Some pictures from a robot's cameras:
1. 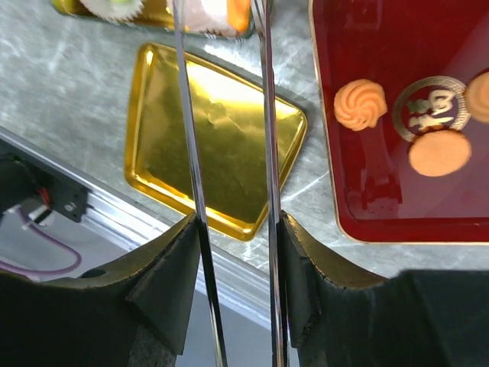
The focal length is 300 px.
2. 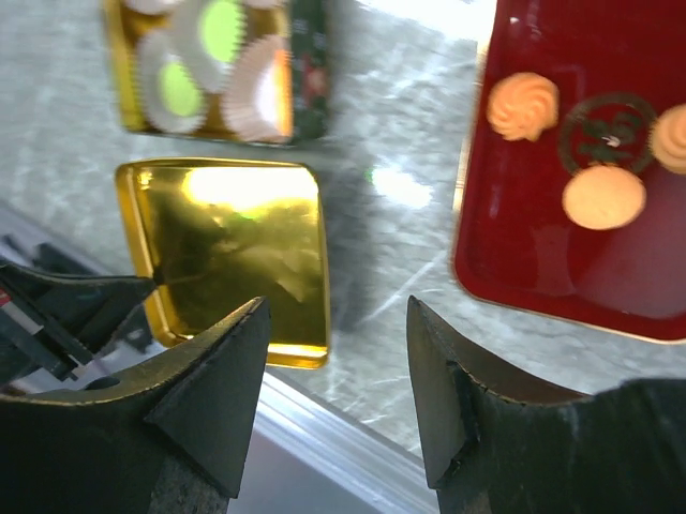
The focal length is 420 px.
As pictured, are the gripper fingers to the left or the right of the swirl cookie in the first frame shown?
Left
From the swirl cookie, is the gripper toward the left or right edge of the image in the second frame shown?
Left
